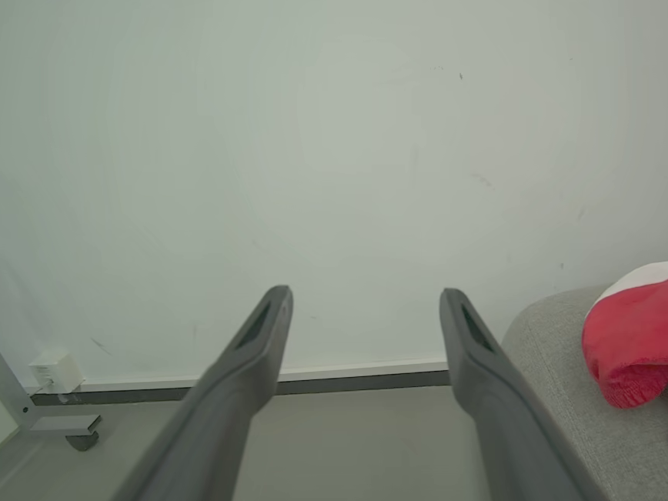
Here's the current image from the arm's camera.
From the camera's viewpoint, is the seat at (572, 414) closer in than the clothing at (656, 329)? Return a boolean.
False
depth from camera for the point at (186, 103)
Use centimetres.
67.0 cm.
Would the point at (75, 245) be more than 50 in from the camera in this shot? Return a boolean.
False
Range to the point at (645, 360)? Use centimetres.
Roughly 21.0 cm from the viewpoint.
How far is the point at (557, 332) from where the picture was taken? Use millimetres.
The depth is 361 mm.
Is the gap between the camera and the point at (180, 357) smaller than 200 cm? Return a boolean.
True
